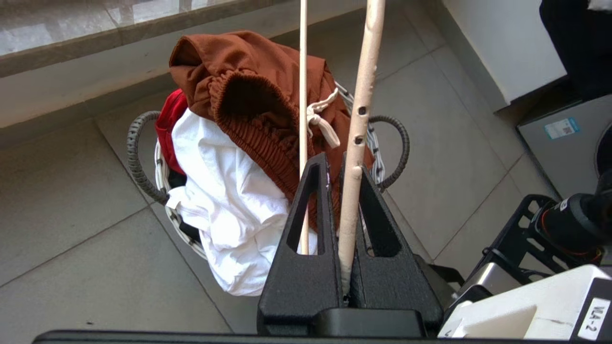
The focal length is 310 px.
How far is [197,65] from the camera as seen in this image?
0.36m

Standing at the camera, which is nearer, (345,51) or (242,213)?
(242,213)

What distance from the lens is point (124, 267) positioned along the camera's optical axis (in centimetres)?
65.9

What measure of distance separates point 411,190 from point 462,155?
0.33 metres

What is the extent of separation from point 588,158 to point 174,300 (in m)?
1.52

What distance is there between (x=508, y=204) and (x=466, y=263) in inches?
14.60

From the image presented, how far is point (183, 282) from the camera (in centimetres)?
69.9

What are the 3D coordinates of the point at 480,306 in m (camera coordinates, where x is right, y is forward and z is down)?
(0.230, 0.404, 0.169)

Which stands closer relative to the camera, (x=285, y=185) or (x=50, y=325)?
(x=285, y=185)

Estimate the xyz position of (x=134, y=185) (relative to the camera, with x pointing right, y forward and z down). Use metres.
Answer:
(-0.388, 0.708, 0.018)

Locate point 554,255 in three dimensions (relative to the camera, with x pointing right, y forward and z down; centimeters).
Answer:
(43.7, 53.6, 13.7)

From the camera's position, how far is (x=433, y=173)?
1.12 meters

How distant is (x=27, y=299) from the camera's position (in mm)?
583

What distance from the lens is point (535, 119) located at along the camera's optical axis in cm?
129.1

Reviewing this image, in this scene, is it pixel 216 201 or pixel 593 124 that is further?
pixel 593 124

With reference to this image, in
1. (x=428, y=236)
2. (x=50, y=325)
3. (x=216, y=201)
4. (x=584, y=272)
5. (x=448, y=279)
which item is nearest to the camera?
(x=584, y=272)

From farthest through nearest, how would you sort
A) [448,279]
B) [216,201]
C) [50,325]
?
[448,279]
[50,325]
[216,201]

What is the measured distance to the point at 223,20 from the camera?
667mm

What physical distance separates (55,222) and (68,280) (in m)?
0.12

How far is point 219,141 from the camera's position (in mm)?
390

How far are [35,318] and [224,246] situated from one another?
0.47 meters

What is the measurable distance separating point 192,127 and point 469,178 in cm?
111.9

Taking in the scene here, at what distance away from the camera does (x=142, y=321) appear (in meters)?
0.65
